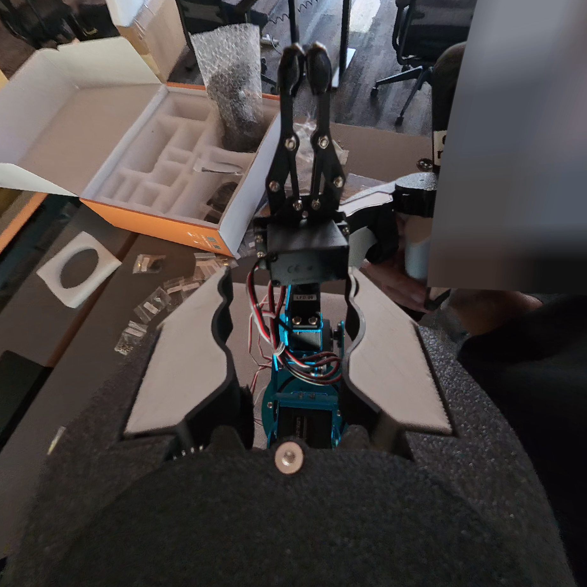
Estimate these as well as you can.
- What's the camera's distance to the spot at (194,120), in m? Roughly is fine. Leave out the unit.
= 0.53
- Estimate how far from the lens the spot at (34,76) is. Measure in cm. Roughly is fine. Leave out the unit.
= 58
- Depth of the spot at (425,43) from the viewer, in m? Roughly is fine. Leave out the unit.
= 1.63
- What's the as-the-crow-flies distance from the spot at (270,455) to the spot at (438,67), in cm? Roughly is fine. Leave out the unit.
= 25
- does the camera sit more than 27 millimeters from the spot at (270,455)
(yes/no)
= Yes
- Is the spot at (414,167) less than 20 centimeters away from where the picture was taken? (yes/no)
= No
